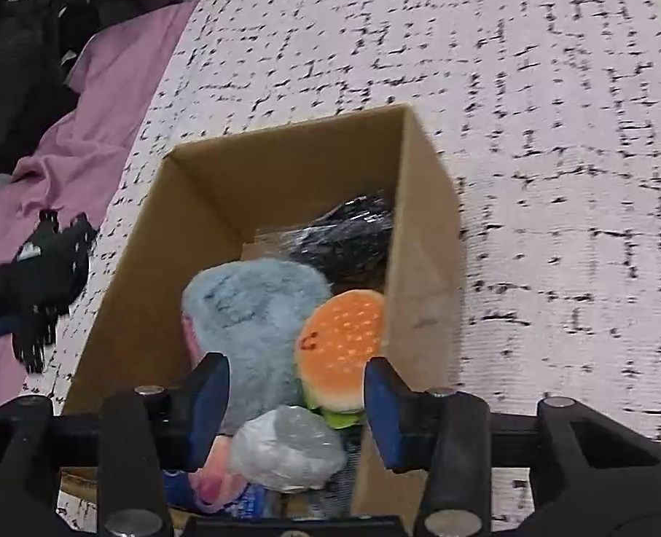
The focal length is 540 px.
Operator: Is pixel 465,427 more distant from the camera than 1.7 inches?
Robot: Yes
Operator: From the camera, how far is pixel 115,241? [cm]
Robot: Around 46 centimetres.
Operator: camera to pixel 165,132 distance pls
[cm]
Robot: Pixel 165,132 sits about 51 centimetres away.
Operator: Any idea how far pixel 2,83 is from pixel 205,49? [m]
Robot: Looks like 0.29 metres.
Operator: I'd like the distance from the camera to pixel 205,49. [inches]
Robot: Its depth is about 22 inches.
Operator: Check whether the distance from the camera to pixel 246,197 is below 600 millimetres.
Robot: Yes
